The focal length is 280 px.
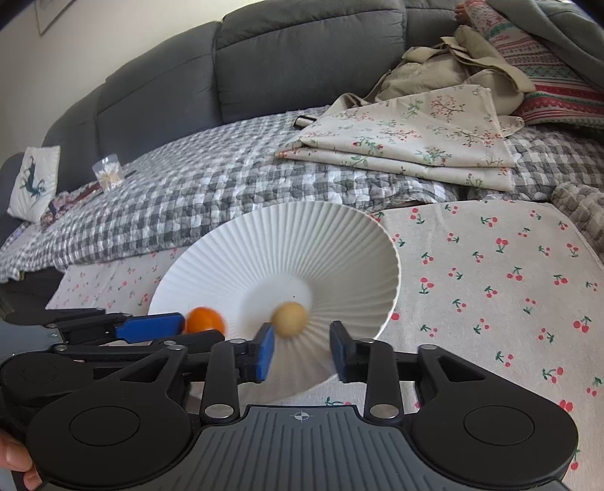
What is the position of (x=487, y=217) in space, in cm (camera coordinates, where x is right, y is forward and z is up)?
(18.3, 23.5, 4.4)

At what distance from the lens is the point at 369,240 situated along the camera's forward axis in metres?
0.232

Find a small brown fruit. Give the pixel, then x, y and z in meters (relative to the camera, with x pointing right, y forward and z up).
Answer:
(290, 319), at (-0.010, 0.214, -0.044)

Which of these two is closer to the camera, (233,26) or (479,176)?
(479,176)

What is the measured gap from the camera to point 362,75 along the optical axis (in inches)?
23.54

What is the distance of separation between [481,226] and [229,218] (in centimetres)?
28.8

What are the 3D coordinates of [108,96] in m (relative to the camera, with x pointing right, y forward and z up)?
(-0.798, 0.802, 0.681)

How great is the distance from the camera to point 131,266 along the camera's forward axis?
37.4cm

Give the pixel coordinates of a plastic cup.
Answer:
(108,174)

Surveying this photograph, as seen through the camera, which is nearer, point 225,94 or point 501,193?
point 501,193

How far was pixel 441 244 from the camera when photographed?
24.4cm

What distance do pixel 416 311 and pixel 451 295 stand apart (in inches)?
1.31

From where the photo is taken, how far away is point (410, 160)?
302 mm

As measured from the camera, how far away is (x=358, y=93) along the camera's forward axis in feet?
2.038

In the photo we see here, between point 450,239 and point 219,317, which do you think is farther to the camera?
point 450,239

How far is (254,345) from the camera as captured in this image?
105 mm

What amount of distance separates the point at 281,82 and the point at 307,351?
0.725 meters

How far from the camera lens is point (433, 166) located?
0.296 metres

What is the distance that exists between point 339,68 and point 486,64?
40.1 centimetres
